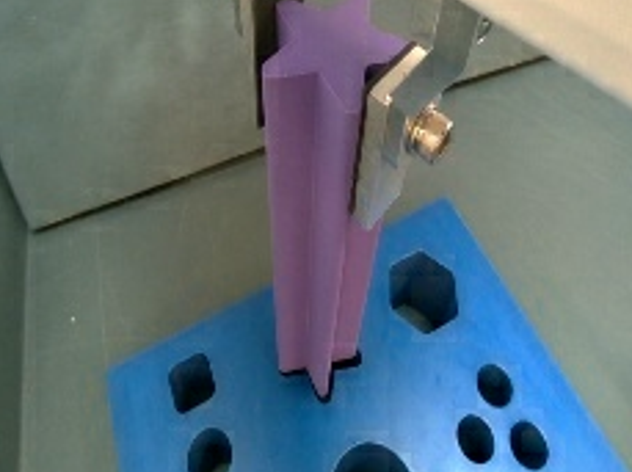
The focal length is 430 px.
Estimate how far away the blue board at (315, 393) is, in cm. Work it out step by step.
Actual span ≈ 24.6 cm
Edges: (111, 393), (572, 393)
Span in the image = 572 - 111 = 461 px
Depth = focal length × actual span / span in the image = 430 × 24.6 / 461 = 22.9 cm
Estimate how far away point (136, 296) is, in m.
0.32
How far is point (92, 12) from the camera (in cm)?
33.1
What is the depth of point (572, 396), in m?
0.23
